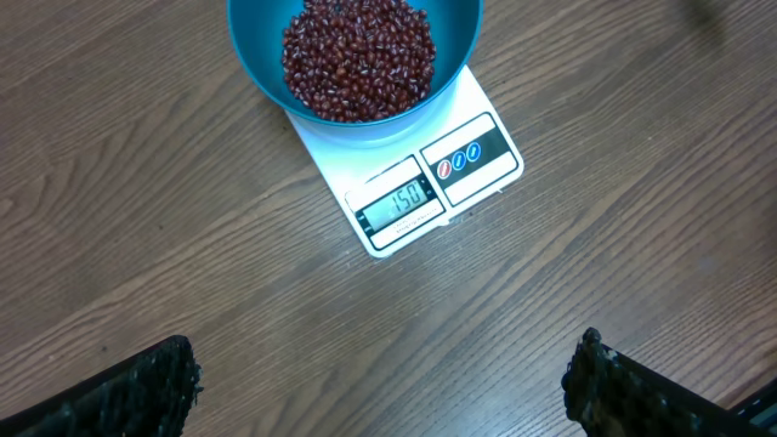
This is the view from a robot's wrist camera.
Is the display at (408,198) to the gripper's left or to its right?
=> right
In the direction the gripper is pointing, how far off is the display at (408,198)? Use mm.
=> 236 mm
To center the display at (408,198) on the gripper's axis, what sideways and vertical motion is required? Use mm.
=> right: 16 mm and down: 58 mm
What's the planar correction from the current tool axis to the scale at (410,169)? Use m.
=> right: 0.018 m and down: 0.036 m
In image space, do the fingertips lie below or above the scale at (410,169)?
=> below
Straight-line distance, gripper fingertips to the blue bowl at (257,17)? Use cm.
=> 27.9 cm
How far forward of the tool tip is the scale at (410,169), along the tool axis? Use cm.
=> 24.4 cm
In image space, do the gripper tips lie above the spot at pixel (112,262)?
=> no
